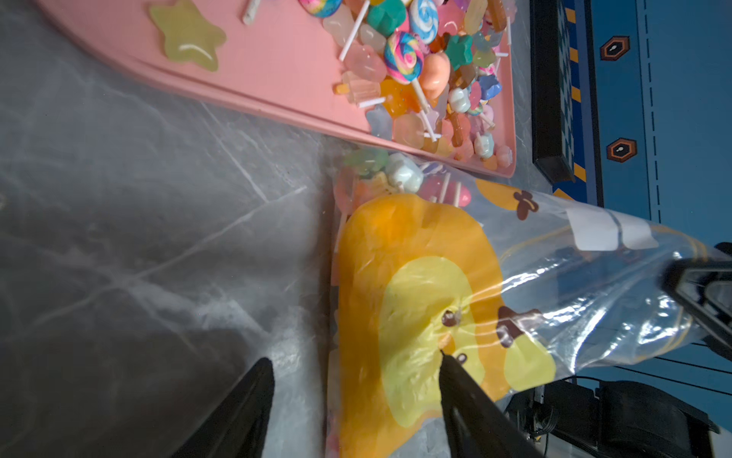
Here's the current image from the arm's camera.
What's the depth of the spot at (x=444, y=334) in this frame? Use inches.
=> Its depth is about 4.2 inches.
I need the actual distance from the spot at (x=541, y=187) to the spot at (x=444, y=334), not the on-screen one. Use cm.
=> It comes to 48.6 centimetres.
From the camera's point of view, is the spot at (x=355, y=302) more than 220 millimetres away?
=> no
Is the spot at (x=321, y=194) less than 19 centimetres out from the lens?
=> yes
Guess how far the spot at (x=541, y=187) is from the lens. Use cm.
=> It's 47.1 centimetres away.
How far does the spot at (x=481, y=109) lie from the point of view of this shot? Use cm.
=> Looks like 23.8 centimetres.
